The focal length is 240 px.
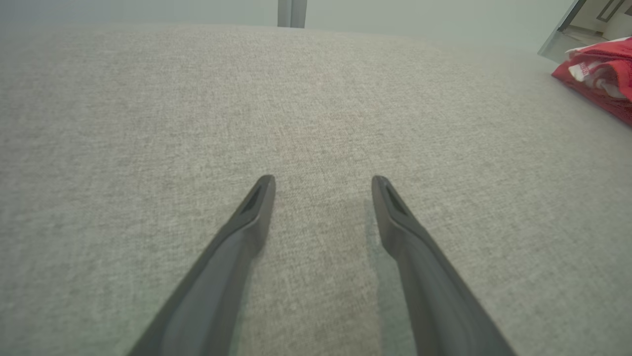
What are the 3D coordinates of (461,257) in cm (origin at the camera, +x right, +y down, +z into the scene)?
(6.1, 3.8, 10.0)

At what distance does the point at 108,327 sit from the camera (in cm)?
6.7

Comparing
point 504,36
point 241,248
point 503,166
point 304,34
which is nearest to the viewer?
point 241,248

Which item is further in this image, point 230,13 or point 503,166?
point 230,13

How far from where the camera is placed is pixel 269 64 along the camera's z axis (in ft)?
0.615

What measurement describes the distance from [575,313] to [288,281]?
0.121 metres

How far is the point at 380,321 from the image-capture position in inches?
3.17

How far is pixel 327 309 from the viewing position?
0.080m

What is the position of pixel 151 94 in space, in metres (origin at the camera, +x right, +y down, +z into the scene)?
(-0.099, -0.044, 0.140)

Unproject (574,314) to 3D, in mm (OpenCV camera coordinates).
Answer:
(108, 62, 93)

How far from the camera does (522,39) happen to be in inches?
33.68

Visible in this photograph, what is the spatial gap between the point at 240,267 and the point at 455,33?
0.934 m

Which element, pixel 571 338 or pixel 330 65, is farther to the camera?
pixel 330 65

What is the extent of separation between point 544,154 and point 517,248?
0.097 meters

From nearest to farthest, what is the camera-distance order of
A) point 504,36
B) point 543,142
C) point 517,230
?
point 517,230
point 543,142
point 504,36

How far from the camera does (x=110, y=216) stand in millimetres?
88

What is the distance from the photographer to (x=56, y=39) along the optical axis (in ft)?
0.594

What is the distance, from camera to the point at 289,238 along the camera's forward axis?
94 mm

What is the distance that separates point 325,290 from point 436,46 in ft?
1.064

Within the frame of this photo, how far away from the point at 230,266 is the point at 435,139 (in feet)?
0.450

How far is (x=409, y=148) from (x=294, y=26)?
1.922ft

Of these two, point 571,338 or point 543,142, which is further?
point 543,142

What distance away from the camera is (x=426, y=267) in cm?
6.5
